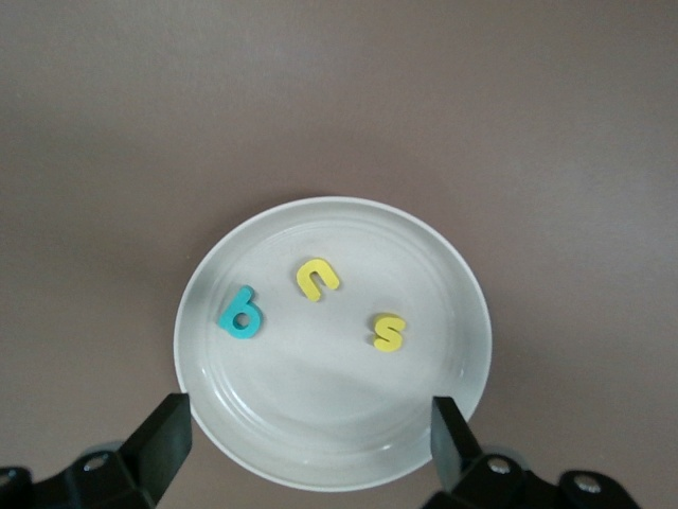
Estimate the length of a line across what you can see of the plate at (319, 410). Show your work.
True size ≈ 20.0 cm
Opposite edges: (228, 454), (434, 231)
Apparent size = √((434 - 228)² + (454 - 231)²) = 304 px
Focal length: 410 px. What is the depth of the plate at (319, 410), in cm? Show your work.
Distance = focal length · true size / apparent size = 410 · 20.0 / 304 = 27.0 cm
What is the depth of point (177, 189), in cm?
25.7
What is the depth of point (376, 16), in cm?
23.9
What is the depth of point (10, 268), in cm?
26.6
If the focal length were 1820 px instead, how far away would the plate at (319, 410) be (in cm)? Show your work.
Distance = focal length · true size / apparent size = 1820 · 20.0 / 304 = 119.7 cm
